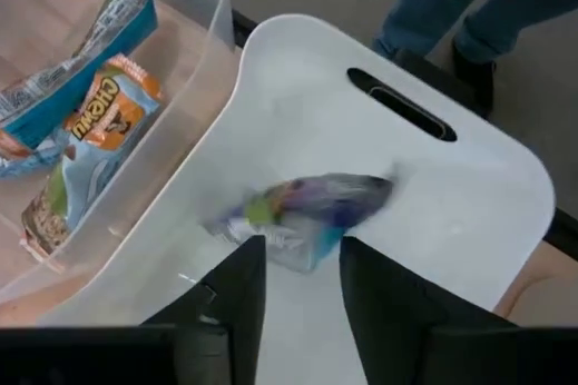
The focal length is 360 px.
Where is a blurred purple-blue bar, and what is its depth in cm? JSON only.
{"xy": [306, 211], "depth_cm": 19.4}
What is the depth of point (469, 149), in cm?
15.7
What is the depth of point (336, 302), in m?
0.208
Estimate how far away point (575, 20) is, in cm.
103.6
